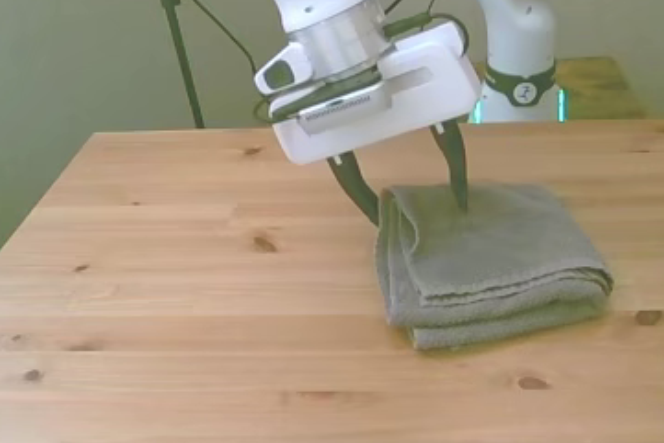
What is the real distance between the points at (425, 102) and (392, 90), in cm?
3.1
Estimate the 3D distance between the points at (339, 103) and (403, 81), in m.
0.067
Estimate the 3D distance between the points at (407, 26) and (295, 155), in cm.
17.1
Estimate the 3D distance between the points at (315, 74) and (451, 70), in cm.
11.9
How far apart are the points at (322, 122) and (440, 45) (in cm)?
13.8
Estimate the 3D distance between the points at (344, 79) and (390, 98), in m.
0.045
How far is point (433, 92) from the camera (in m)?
0.646
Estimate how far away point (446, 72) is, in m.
0.634
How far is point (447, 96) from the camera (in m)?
0.644
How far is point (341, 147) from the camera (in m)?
0.695
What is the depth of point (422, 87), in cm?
64.6
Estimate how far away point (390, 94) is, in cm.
65.6
